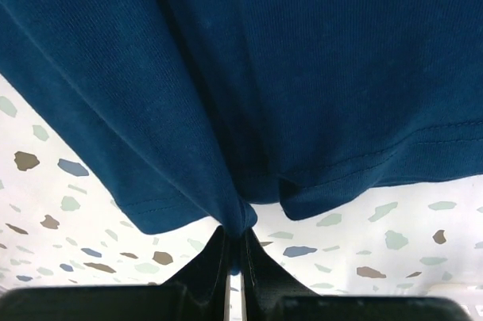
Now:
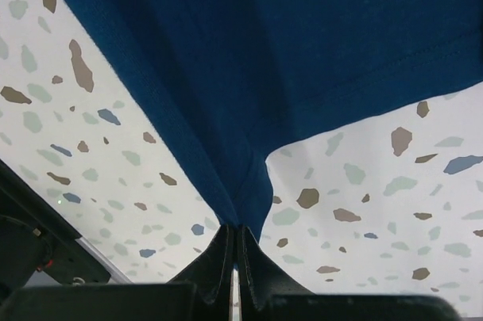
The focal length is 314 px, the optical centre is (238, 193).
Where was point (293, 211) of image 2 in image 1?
[152, 265]
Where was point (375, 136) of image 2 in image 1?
[208, 223]
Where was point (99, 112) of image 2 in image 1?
out of view
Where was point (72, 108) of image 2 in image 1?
out of view
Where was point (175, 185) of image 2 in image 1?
[27, 234]
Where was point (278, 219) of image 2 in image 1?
[141, 269]
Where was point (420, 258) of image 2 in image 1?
hidden
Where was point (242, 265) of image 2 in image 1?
on the gripper
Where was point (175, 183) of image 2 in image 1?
[25, 233]
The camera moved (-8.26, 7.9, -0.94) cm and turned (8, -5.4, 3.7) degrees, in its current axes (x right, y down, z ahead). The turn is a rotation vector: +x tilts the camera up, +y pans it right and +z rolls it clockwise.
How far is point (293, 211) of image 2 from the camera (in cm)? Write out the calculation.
Match in image 1: (152, 265)
Lens distortion: small
Without the rotation = (152, 265) rotated by (-8, 5.4, -3.7) degrees = (186, 316)
Shift in x = 186 - 293 = -107 px
Pixels from centre = 186 - 238 = -52 px
Depth = (focal length * move right - pixels from centre * move ahead) / shift = (314 * (-8.26) - (-52) * (-0.94)) / (-107) = (-2593.64 - 48.88) / (-107) = -2642.52 / (-107) = 24.7 cm
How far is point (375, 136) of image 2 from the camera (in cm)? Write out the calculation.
Match in image 1: (208, 223)
Lens distortion: small
Without the rotation = (208, 223) rotated by (-8, 5.4, -3.7) degrees = (241, 269)
Shift in x = 241 - 375 = -134 px
Pixels from centre = 241 - 238 = 3 px
Depth = (focal length * move right - pixels from centre * move ahead) / shift = (314 * (-8.26) - 3 * (-0.94)) / (-134) = (-2593.64 - (-2.82)) / (-134) = -2590.82 / (-134) = 19.3 cm
